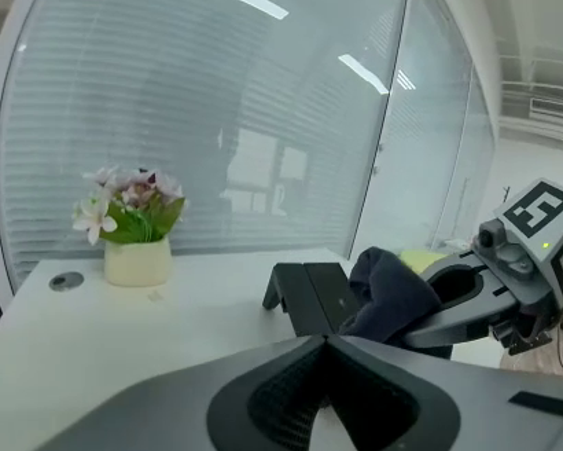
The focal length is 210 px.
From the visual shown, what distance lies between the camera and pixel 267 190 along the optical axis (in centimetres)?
57.4

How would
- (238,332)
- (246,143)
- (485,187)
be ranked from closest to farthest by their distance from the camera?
(238,332) < (246,143) < (485,187)

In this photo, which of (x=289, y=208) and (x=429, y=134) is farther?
(x=429, y=134)

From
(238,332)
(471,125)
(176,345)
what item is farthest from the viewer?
(471,125)

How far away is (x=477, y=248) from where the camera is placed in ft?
0.498

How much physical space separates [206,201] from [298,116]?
33.4cm

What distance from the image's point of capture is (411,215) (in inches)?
39.49

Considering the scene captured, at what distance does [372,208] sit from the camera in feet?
2.639

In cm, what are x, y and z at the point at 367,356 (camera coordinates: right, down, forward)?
(3.4, 5.5, 7.2)

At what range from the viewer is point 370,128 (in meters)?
0.677

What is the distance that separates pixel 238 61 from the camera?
1.395 feet

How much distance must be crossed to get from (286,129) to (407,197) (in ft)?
2.443

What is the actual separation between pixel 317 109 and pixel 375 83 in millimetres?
294

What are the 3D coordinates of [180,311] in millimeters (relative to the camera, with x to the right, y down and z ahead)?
(-163, 132, 307)

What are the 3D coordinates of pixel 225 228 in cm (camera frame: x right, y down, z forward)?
(-14.6, 0.9, 55.0)

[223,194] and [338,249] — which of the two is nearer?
[223,194]

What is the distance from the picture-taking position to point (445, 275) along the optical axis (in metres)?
0.165

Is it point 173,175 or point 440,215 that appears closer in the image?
point 173,175

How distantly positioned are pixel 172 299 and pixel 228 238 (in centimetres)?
24.8

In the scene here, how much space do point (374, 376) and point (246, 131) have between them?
1.759 ft

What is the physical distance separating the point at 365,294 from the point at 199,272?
36.7cm

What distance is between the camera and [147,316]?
0.911 ft

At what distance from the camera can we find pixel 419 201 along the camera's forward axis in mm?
1016
